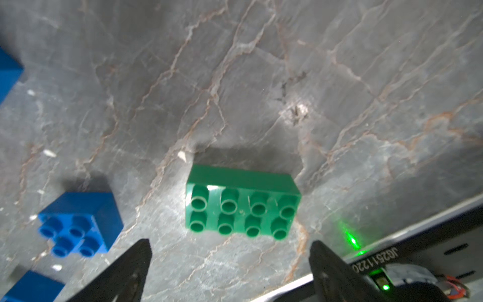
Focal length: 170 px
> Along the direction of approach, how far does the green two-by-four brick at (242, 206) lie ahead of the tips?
1cm along the approach axis.
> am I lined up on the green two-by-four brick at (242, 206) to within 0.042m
Yes.
